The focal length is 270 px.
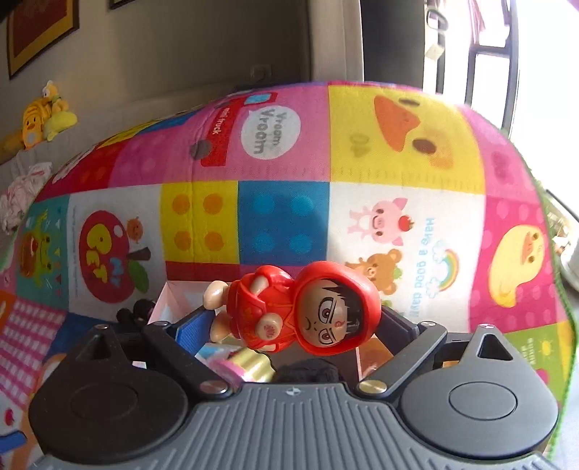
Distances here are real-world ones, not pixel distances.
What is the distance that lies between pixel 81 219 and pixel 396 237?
0.44m

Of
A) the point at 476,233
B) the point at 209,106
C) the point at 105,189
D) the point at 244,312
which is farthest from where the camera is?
the point at 209,106

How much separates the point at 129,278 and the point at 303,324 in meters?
0.31

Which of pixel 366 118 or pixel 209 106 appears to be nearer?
pixel 366 118

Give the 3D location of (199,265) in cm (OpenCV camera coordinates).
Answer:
(-11.3, 2.8, 31.0)

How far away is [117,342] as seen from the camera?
0.232ft

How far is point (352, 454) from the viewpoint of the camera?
0.04 meters

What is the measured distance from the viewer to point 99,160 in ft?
1.07

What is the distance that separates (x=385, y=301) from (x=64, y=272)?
484mm

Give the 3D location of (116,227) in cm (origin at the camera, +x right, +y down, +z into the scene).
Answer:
(-23.8, -2.0, 30.7)

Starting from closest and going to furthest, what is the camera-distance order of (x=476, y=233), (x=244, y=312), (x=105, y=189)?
(x=244, y=312), (x=476, y=233), (x=105, y=189)

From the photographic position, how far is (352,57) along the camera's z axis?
1.337 ft

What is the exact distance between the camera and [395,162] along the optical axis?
0.916ft

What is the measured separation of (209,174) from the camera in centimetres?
29.2

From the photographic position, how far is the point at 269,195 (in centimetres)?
28.9

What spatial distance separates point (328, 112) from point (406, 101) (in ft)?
0.39

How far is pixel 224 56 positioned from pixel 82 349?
3.668 ft

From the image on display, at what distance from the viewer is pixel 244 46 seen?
830 millimetres

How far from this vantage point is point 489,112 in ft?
6.06

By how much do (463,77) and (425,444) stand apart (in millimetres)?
3284

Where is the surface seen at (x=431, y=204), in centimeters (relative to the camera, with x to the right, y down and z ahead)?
(15.9, -4.4, 27.8)

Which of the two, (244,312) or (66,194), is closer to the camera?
(244,312)

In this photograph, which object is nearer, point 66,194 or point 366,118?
point 366,118
